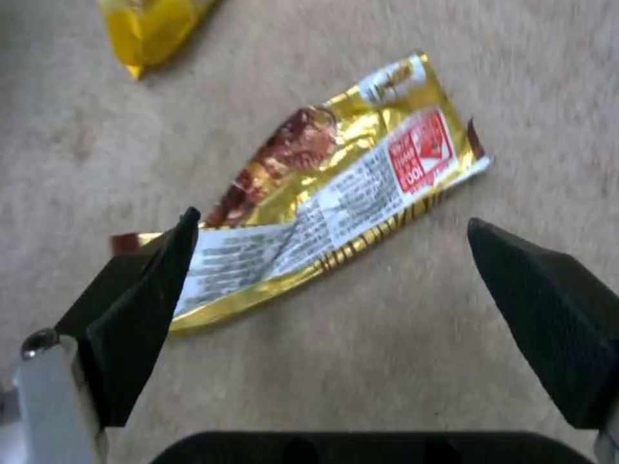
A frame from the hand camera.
| the yellow wrapper at (151, 27) → pixel (28, 441) length | 6.7in |
| the yellow wrapper at (151, 27) observed depth | 6.9in |
| estimated depth of pixel (567, 306) | 3.0in |
| closer one (pixel (574, 307), the foil wrapper at (322, 199)) | pixel (574, 307) |
